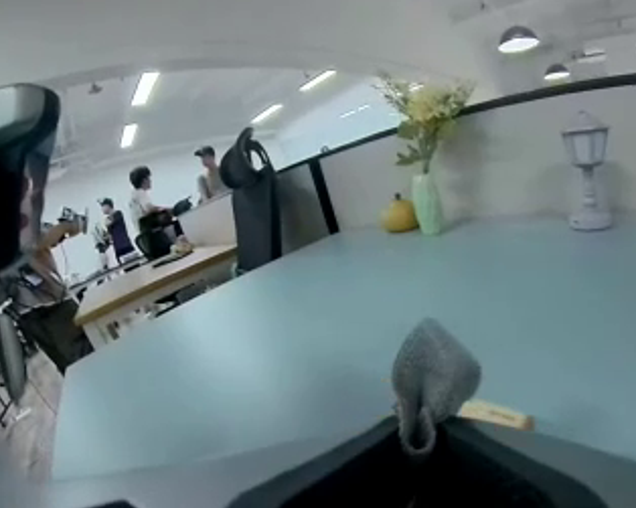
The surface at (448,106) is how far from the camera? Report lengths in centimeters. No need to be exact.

48 centimeters.

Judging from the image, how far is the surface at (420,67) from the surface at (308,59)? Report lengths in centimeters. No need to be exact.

186 centimeters.

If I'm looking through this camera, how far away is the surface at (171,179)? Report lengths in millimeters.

5420 millimeters.

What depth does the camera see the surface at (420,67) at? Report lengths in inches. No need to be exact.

148 inches.

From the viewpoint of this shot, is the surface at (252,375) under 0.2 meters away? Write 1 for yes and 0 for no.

0

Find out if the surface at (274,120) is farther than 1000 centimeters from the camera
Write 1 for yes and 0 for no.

0

